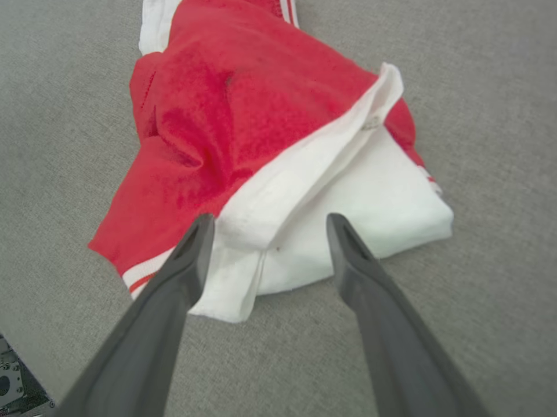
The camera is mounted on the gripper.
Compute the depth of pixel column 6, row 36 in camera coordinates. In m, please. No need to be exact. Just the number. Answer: 0.27
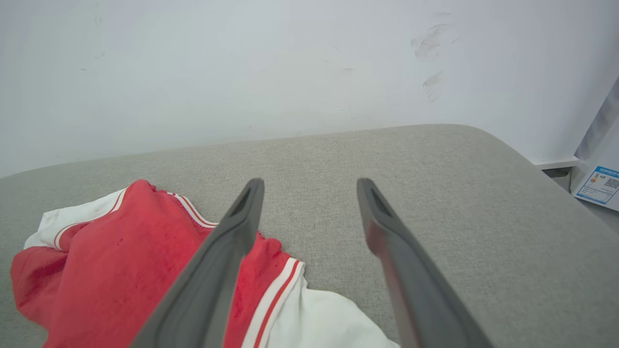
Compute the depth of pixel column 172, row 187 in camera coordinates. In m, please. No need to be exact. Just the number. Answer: 0.35
